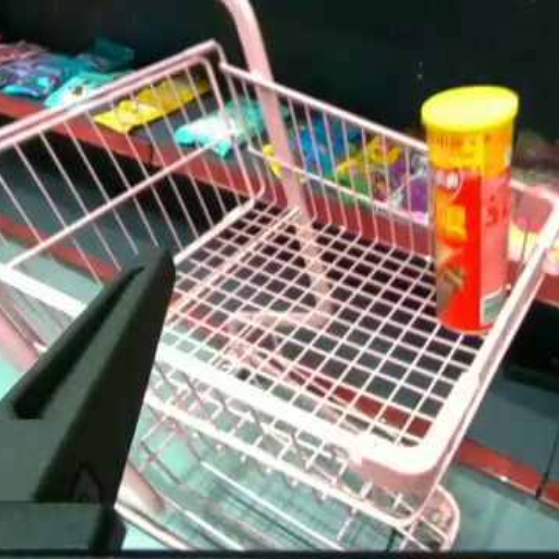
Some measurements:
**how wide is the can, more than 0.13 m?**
Nope

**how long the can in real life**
Approx. 0.217 m

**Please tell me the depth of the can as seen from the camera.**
Approx. 0.402 m

